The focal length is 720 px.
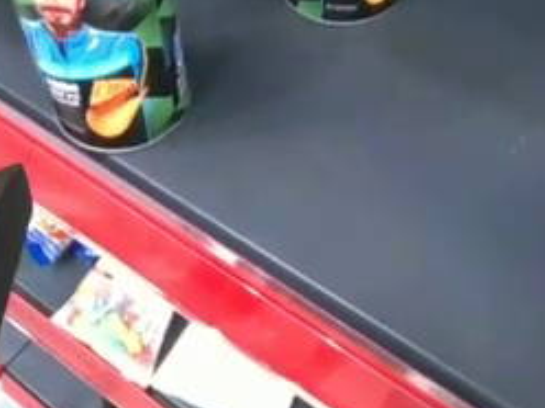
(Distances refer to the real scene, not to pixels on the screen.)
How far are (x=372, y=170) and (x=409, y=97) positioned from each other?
0.047 m

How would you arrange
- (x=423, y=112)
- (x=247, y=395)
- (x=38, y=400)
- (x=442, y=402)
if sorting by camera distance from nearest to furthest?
(x=442, y=402) → (x=423, y=112) → (x=247, y=395) → (x=38, y=400)

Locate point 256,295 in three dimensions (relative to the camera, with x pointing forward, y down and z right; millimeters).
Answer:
(286, 36, -7)

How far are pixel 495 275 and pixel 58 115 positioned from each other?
196 millimetres

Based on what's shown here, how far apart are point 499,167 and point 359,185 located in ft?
0.198

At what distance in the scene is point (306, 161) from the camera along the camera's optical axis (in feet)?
1.028

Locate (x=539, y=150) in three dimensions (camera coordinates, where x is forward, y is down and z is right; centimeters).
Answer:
(31.4, -2.3, 11.4)

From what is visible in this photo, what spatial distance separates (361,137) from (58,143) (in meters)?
0.134

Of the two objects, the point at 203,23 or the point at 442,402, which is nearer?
the point at 442,402

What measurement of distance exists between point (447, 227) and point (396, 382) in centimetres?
6.8

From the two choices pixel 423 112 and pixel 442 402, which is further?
pixel 423 112

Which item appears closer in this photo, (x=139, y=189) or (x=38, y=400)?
(x=139, y=189)

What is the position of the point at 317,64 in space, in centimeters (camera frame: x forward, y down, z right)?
(34.9, -6.7, 2.1)

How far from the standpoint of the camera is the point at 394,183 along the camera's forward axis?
0.305 m

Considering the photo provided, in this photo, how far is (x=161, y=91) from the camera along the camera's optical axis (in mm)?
307

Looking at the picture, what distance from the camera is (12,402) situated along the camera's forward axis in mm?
1147

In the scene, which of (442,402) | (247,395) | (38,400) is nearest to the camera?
(442,402)

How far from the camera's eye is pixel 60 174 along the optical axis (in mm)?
328

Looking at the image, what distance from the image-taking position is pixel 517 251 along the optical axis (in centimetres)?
28.4

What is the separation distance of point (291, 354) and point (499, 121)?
0.139 meters

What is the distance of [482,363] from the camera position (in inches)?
10.07

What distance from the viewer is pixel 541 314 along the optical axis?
26.6cm

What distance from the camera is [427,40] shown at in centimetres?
35.6
